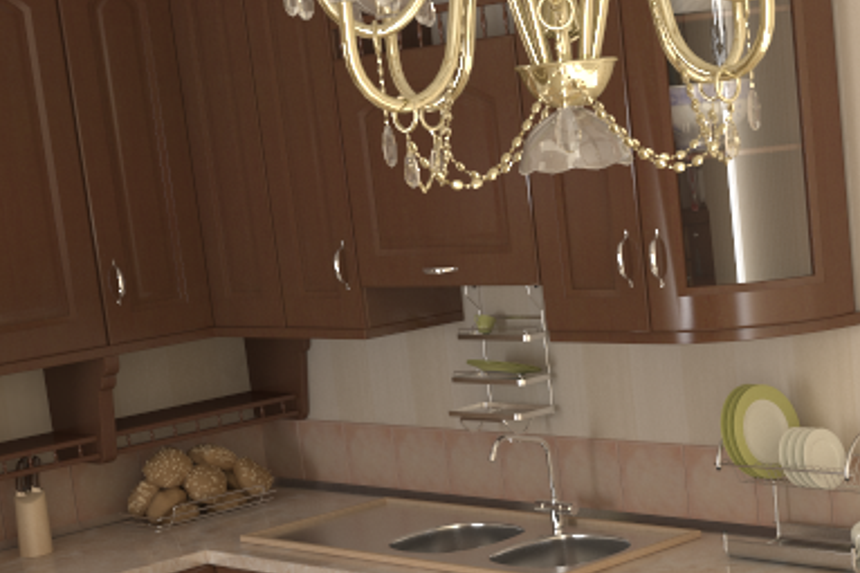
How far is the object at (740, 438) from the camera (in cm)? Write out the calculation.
Endpoints: (751, 384), (745, 471)
Actual size ≈ 17.7 cm
Size in pixels = √((751 - 745)² + (471 - 384)²) = 87 px
Focal length ≈ 1990 px
Depth = focal length · actual size / size in pixels = 1990 · 17.7 / 87 = 404.9 cm
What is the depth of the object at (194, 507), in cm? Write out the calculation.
Endpoints: (131, 521), (271, 490)
Actual size ≈ 36.7 cm
Size in pixels = √((271 - 131)² + (521 - 490)²) = 143 px
Depth = focal length · actual size / size in pixels = 1990 · 36.7 / 143 = 510.7 cm
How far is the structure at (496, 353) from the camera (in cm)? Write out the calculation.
Endpoints: (502, 287), (502, 440)
Actual size ≈ 35.6 cm
Size in pixels = 440 - 287 = 153 px
Depth = focal length · actual size / size in pixels = 1990 · 35.6 / 153 = 463.0 cm
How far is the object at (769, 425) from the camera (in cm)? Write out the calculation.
Endpoints: (766, 385), (767, 477)
Actual size ≈ 18.5 cm
Size in pixels = √((767 - 766)² + (477 - 385)²) = 92 px
Depth = focal length · actual size / size in pixels = 1990 · 18.5 / 92 = 400.2 cm
